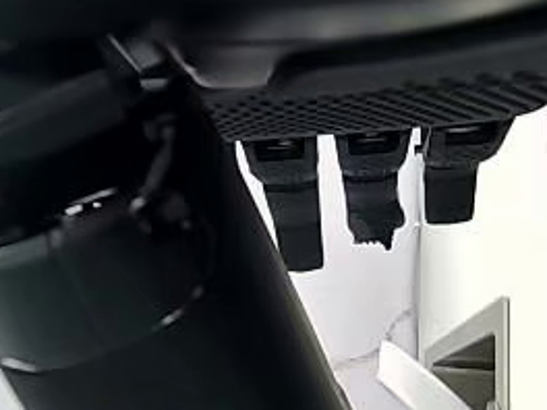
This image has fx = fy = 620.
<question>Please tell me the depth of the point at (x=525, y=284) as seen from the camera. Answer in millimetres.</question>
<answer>Roughly 355 millimetres.</answer>
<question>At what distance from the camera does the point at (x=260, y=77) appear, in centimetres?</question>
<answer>Looks like 6.0 centimetres.</answer>
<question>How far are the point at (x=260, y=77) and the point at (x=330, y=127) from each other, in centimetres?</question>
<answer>Around 4.3 centimetres, point to point.</answer>
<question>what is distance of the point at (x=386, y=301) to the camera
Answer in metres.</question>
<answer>Somewhere near 0.819 metres.</answer>
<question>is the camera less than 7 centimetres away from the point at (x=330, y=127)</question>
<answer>No</answer>
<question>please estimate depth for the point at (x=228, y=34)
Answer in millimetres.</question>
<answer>Somewhere near 54 millimetres.</answer>
